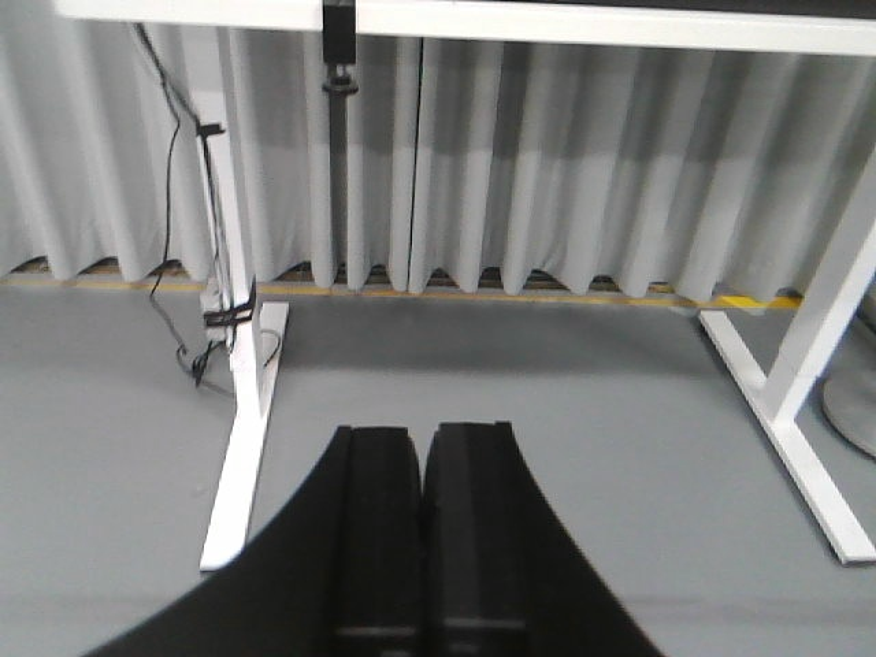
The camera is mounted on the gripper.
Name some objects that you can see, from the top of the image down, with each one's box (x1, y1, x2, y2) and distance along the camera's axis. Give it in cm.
black cable: [133, 23, 237, 350]; 103.6 cm
round gray metal base: [823, 370, 876, 459]; 143.5 cm

